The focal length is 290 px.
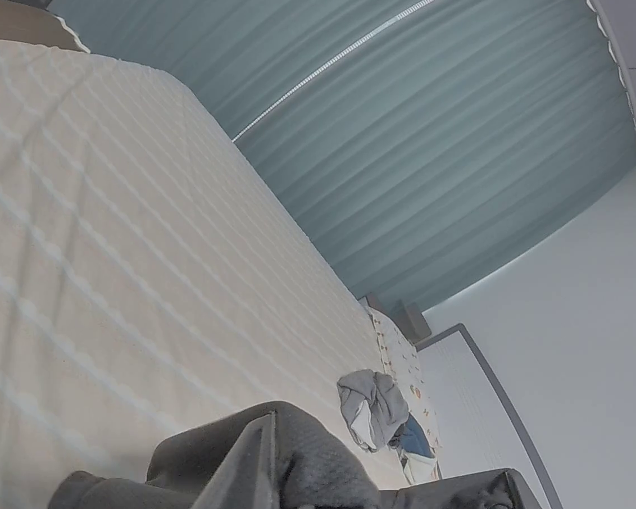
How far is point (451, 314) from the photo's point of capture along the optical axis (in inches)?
73.70

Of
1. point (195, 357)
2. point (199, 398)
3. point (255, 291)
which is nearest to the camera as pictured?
point (199, 398)

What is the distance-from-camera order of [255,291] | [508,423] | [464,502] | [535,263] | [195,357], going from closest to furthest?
[464,502]
[195,357]
[255,291]
[508,423]
[535,263]

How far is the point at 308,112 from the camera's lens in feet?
4.95

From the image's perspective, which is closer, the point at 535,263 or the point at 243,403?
the point at 243,403

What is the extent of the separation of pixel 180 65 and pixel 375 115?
44.12 inches

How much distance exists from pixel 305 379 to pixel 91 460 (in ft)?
1.61

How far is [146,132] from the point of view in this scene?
603mm

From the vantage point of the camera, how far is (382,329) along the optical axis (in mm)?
1521

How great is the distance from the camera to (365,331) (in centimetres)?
137.0

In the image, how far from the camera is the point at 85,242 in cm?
30.6

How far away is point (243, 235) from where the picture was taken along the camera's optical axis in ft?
2.54

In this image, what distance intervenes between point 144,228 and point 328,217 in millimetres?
1389

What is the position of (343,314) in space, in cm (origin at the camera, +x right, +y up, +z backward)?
(10.7, -24.9, -121.0)

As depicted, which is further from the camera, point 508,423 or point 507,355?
point 507,355

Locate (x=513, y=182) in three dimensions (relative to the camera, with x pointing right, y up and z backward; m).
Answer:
(1.250, 0.463, -1.681)

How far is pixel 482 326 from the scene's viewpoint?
164.2 centimetres

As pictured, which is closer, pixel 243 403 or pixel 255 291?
pixel 243 403

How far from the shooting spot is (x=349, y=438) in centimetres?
63.0

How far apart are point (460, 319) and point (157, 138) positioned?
6.225 ft

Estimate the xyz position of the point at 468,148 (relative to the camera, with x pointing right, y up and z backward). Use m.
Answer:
(0.890, 0.623, -1.595)

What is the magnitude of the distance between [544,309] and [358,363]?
124.0cm

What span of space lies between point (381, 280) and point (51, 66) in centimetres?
192.2
